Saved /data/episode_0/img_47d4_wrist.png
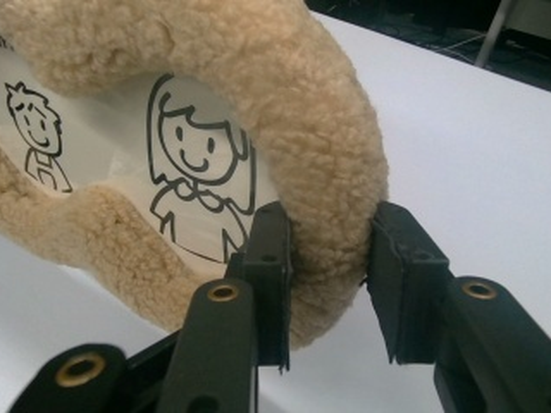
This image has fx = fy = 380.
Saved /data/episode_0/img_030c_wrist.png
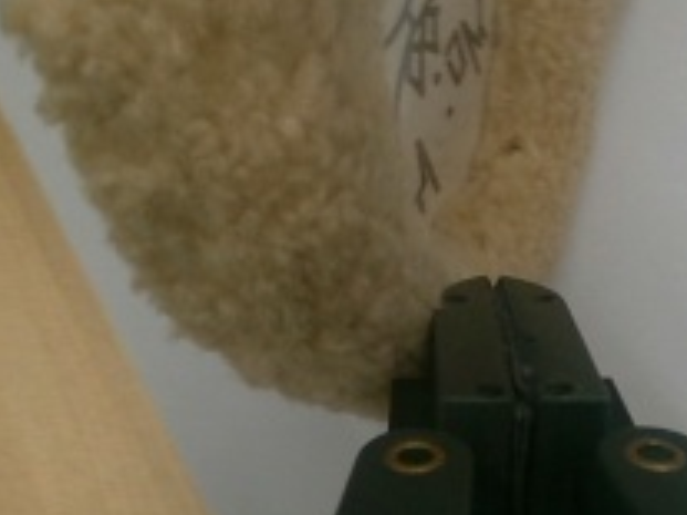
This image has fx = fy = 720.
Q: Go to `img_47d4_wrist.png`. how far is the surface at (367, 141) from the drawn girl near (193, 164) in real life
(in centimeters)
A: 5.5
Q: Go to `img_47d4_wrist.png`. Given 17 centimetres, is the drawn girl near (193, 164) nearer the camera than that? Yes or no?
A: yes
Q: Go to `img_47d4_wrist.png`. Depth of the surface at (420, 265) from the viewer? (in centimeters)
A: 7.1
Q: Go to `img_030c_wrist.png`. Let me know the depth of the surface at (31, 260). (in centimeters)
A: 18.6
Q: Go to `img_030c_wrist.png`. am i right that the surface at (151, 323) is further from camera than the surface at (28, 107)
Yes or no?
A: no
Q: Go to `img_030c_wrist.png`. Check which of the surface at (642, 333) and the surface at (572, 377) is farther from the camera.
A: surface at (642, 333)
